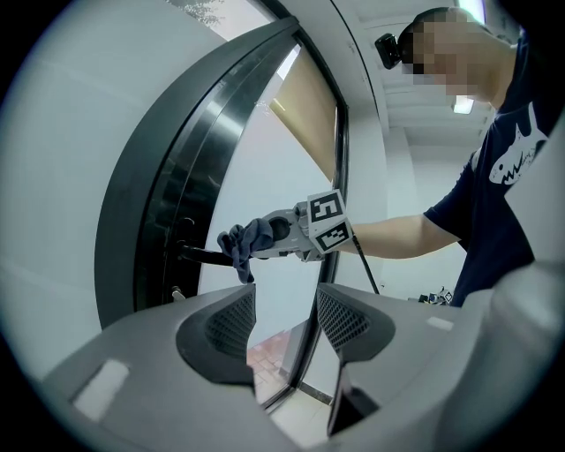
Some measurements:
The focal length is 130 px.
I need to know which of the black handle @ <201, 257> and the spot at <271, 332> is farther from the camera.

It's the spot at <271, 332>.

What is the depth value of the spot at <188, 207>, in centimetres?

Approximately 21.7 centimetres.

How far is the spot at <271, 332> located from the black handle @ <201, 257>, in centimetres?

approx 45.9 centimetres

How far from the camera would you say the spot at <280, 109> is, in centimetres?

Roughly 38.8 centimetres from the viewpoint.

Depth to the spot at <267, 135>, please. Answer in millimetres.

373 millimetres or so.

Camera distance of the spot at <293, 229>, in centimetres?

24.5 centimetres, roughly.

